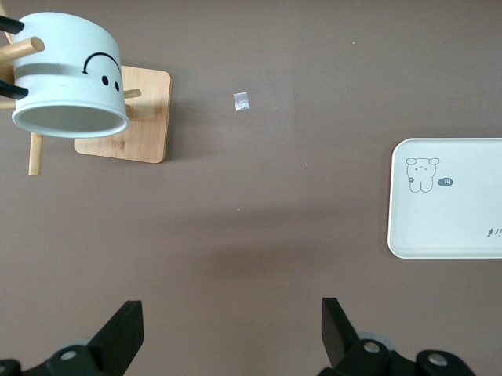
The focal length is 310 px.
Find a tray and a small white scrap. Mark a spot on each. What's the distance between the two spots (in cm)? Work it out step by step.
Tray: at (445, 211), depth ≈ 55.5 cm
Small white scrap: at (241, 101), depth ≈ 53.7 cm
Offset across the image ≈ 42.3 cm
Depth offset = 55.5 - 53.7 = 1.8 cm
Distance = √(offset across the image² + depth offset²) = √(42.3² + 1.8²) = 42.3 cm
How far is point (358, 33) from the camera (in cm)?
51.9
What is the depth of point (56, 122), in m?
0.309
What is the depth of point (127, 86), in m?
0.527
